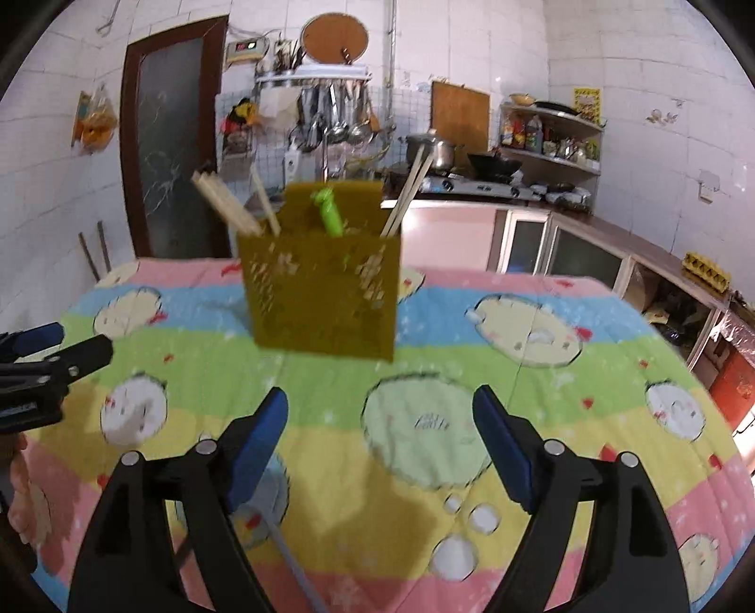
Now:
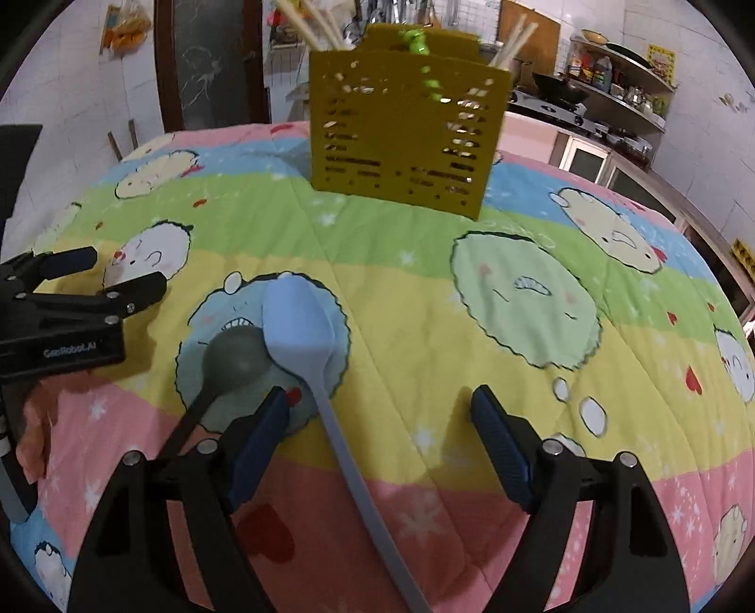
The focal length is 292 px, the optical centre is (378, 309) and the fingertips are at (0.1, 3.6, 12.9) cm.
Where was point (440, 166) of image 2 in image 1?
[354, 325]
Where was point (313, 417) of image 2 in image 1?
[267, 536]
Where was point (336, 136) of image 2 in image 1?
[268, 306]
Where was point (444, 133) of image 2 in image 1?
[351, 299]
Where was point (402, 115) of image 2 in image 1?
[317, 288]
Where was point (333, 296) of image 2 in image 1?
[276, 452]
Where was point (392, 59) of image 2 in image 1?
[301, 242]
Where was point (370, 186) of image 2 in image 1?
[302, 344]
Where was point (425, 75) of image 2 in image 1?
[330, 252]
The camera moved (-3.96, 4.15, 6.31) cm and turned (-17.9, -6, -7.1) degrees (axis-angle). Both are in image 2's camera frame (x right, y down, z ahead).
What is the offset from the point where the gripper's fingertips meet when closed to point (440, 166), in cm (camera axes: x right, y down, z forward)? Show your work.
In image 1: (354, 325)
Lens distortion: too large to triangulate
Estimated depth ≈ 20.5 cm
Right of the camera ≈ 4.9 cm
Down from the camera ≈ -11.2 cm
From the fingertips = (right, down, depth) - fingertips = (4.9, -11.2, 20.5) - (0.1, 3.6, 12.9) = (4.8, -14.8, 7.6) cm
Between the fingers? no
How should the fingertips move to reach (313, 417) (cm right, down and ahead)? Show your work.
In image 1: (267, 536)
Lens distortion: too large to triangulate
Estimated depth ≈ 11.4 cm
Right of the camera ≈ -2.7 cm
Down from the camera ≈ 4.5 cm
From the fingertips = (right, down, depth) - fingertips = (-2.7, 4.5, 11.4) - (0.1, 3.6, 12.9) = (-2.8, 0.9, -1.5) cm
Between the fingers? maybe
